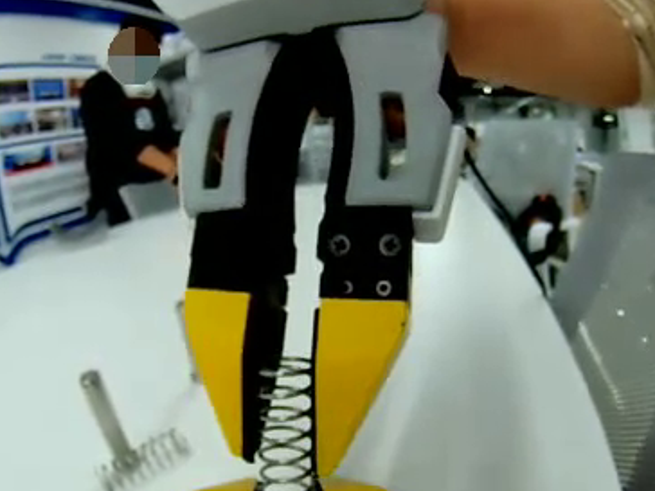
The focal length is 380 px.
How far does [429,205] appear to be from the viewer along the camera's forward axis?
0.287ft

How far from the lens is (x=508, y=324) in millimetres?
290

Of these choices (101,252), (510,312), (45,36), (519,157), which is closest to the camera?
(510,312)

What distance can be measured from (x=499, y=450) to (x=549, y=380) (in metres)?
0.078

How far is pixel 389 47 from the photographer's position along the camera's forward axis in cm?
9.8

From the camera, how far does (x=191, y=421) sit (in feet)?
0.647

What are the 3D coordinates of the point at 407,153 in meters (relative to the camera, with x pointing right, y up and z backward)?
(0.020, 0.023, -0.091)

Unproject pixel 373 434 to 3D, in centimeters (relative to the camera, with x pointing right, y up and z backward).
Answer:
(2.6, -9.8, -18.2)

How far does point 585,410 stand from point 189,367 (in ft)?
0.893

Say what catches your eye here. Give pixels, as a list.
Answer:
- spring (288, 439)

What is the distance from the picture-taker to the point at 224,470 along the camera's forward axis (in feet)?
0.521

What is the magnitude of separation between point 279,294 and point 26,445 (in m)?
0.215

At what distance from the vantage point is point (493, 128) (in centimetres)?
140.5

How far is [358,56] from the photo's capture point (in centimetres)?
10.1

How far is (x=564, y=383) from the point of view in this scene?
0.663ft

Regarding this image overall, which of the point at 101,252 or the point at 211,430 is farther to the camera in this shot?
the point at 101,252

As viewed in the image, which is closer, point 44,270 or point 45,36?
point 44,270

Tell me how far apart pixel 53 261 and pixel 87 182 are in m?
1.728
